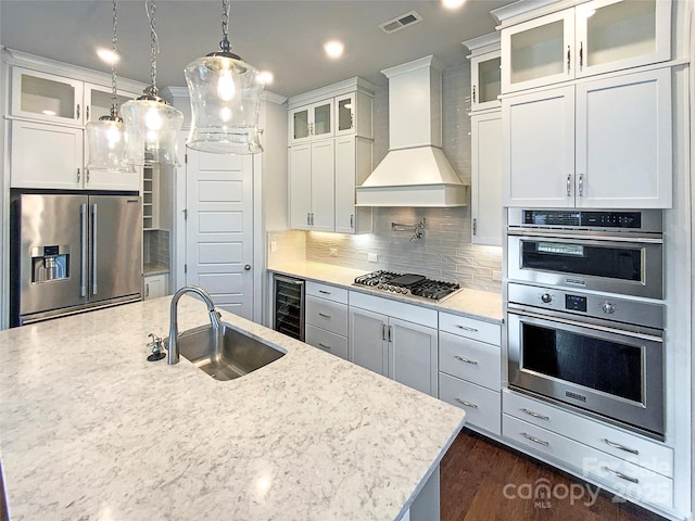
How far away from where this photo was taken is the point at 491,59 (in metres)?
2.55

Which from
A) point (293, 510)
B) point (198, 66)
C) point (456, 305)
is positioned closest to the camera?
point (293, 510)

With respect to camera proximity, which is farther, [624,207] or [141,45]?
[141,45]

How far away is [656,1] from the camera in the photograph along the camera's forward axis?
5.71ft

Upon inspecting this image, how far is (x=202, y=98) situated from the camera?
151 cm

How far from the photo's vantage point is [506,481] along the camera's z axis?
2.13 meters

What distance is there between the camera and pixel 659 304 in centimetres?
179

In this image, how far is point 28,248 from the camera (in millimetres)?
2832

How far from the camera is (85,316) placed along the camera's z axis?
7.52 feet

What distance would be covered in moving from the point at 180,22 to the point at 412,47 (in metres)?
1.59

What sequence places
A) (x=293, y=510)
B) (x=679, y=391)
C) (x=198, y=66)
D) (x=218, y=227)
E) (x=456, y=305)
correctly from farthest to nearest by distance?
(x=218, y=227) → (x=456, y=305) → (x=679, y=391) → (x=198, y=66) → (x=293, y=510)

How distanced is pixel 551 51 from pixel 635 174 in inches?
36.1

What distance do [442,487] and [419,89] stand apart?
2852mm

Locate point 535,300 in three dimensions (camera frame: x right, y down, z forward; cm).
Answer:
(112, 24, 217)

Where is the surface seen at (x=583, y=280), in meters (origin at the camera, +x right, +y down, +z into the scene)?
(1.30, 0.11, 2.00)

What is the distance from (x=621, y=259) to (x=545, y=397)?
35.6 inches

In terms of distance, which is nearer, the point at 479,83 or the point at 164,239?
the point at 479,83

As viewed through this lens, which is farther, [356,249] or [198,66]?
[356,249]

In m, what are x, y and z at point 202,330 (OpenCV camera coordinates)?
(-0.83, 0.40, 2.08)

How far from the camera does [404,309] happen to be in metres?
2.79

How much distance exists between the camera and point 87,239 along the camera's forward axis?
312 centimetres

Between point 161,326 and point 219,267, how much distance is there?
1.74 m

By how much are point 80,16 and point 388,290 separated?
2751 mm
